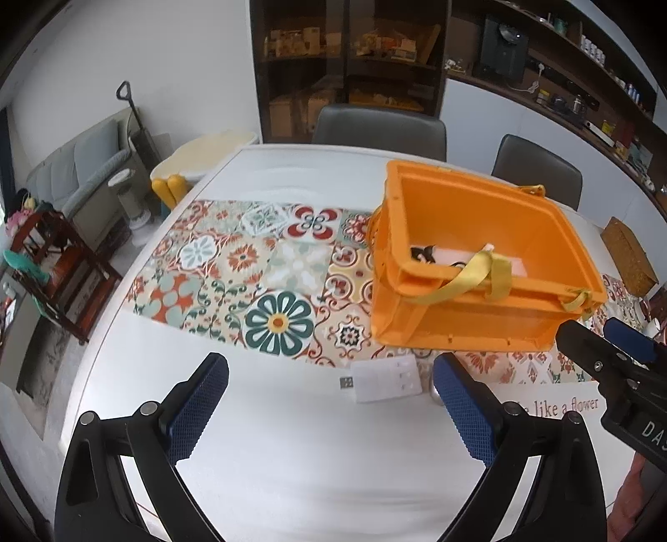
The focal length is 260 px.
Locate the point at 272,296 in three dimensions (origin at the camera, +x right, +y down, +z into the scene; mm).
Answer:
(-80, 18, 348)

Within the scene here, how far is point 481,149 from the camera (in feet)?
2.952

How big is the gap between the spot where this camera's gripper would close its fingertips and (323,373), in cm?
16.9

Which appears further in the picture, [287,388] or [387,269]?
[287,388]

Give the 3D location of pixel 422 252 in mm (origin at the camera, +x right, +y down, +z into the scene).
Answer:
(133, -46, 351)

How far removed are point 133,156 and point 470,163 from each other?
7.171 feet

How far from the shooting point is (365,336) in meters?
0.314

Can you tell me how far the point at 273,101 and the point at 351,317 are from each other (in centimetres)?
126.3

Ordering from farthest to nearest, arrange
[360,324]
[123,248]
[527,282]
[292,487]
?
[123,248], [360,324], [292,487], [527,282]

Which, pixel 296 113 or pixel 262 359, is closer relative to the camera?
pixel 262 359

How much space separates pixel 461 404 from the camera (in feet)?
0.256

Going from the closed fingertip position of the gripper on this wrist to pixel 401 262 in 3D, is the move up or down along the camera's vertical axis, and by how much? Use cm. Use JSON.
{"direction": "up", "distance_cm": 5.1}

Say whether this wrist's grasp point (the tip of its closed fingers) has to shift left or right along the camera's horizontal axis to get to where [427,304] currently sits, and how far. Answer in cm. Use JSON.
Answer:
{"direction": "right", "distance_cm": 8.6}

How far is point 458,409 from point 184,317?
0.355 metres

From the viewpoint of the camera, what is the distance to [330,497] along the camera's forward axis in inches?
7.75

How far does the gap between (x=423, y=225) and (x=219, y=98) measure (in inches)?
64.72

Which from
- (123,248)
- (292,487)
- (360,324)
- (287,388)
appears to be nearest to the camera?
(292,487)

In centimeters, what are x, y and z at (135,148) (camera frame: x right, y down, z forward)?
(-140.0, -97.2, 124.1)

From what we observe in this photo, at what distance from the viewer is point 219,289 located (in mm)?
355

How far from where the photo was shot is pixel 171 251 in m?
0.405

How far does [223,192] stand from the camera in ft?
1.683

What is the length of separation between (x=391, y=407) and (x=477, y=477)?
146 mm

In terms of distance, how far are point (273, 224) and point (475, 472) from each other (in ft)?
1.592

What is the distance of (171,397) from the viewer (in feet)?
0.231

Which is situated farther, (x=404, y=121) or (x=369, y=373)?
(x=404, y=121)

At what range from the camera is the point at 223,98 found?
1.222 meters

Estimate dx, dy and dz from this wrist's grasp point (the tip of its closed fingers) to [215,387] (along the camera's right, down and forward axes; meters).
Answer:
(-0.047, 0.008, -0.038)
